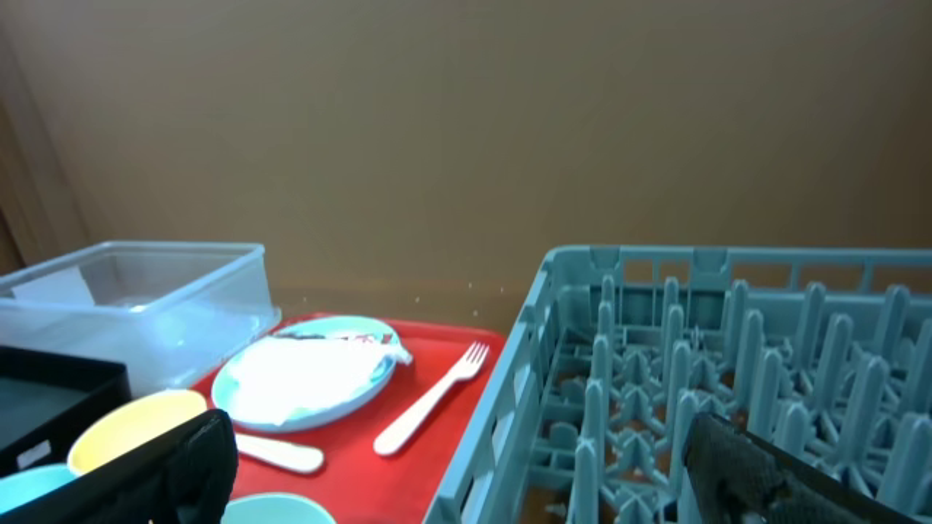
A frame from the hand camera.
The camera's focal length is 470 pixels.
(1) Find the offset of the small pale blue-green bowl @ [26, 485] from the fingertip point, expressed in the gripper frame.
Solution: 29.5 centimeters to the left; 19.9 centimeters down; 15.2 centimeters forward
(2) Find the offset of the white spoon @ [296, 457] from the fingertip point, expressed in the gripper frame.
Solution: 13.0 centimeters to the left; 22.1 centimeters down; 19.7 centimeters forward
